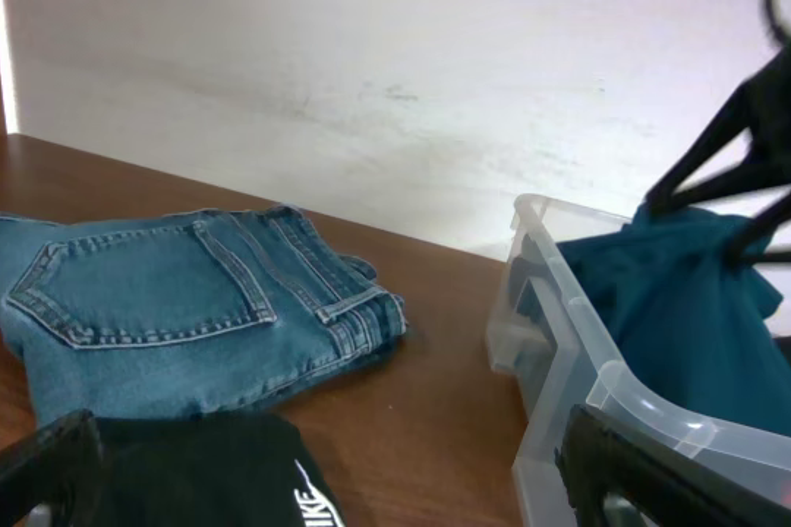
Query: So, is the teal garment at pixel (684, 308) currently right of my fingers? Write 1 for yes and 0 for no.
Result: 1
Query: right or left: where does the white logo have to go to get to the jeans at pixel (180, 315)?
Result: left
